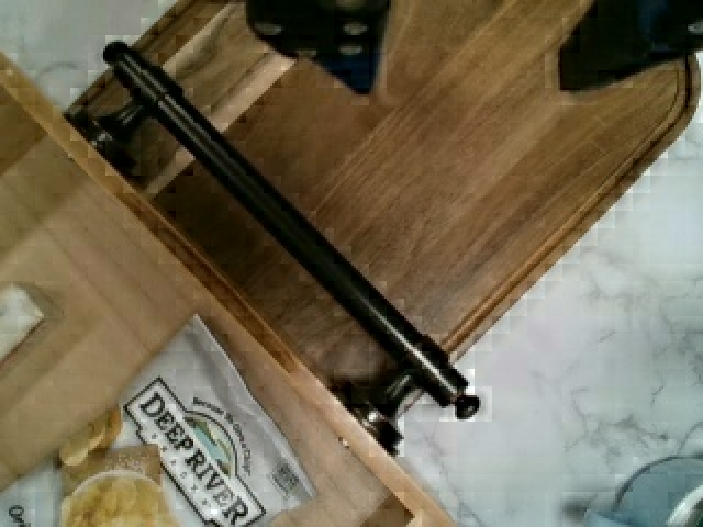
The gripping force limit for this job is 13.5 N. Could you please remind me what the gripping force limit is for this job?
The gripping force limit is 13.5 N.
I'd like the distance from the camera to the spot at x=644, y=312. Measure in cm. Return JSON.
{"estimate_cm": 46.3}
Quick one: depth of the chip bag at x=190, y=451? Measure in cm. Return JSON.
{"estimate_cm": 39.4}
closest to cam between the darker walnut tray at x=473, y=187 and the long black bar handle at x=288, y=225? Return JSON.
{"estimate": "long black bar handle"}
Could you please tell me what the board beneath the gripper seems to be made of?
Brown wood
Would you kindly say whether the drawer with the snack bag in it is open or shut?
The drawer is open.
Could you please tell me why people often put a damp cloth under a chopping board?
A damp cloth helps keep the board from sliding around while chopping.
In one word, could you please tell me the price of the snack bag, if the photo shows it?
Unknown
